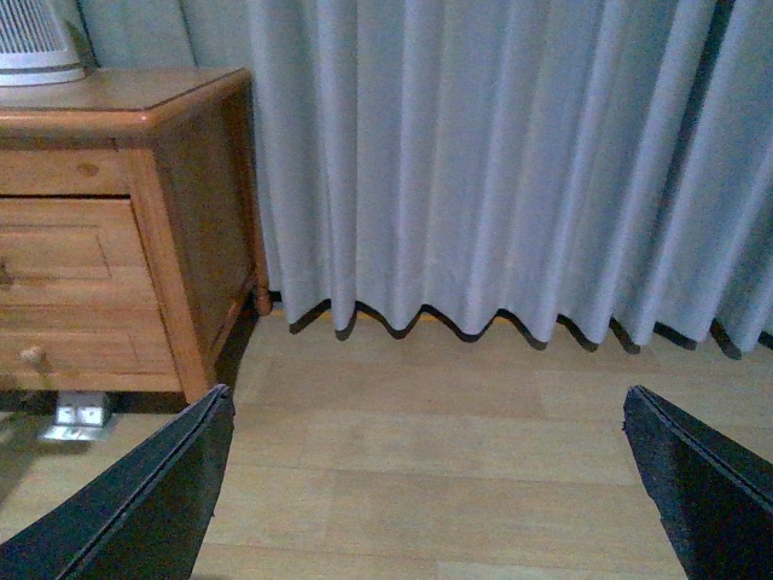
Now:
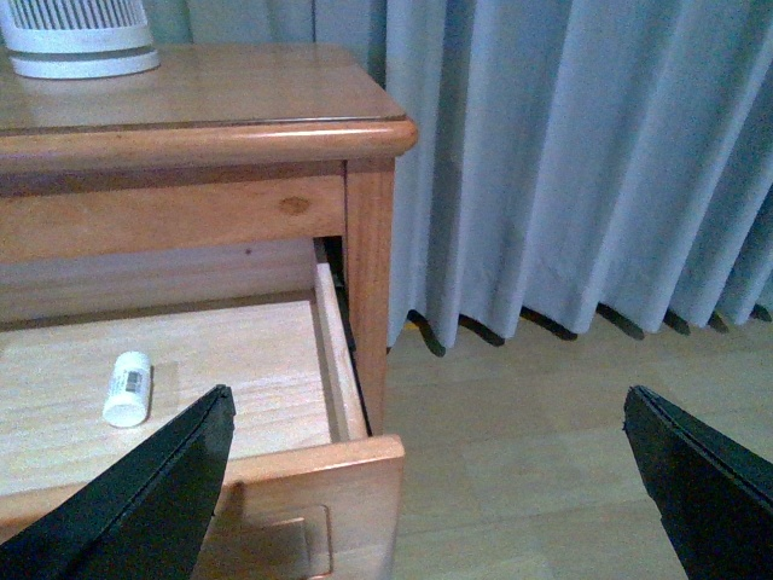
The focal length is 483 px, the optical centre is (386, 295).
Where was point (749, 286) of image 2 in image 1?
out of view
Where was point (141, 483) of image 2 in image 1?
on the gripper
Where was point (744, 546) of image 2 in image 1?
on the gripper
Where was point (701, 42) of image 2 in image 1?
out of view
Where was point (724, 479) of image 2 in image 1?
on the gripper
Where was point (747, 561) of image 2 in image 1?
on the gripper
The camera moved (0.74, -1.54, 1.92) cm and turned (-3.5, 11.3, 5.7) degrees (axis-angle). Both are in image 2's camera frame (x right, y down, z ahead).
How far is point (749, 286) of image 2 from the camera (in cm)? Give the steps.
In image 1: out of view, so can't triangulate
Estimated depth ≈ 92.1 cm
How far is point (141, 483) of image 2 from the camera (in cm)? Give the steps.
In image 1: it moves with the camera, so can't triangulate
Estimated depth ≈ 7.2 cm
